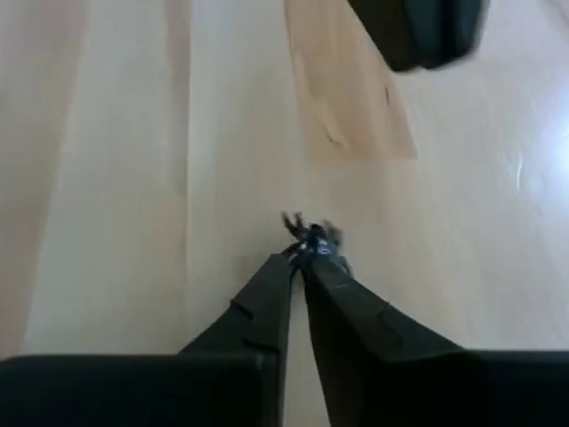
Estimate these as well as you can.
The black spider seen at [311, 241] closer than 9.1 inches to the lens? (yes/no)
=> Yes
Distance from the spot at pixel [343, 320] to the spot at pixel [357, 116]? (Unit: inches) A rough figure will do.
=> About 4 inches
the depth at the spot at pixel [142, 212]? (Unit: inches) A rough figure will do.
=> About 5 inches
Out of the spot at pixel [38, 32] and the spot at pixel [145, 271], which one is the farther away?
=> The spot at pixel [38, 32]
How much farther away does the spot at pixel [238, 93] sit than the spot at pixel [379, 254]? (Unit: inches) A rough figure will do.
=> About 1 inch
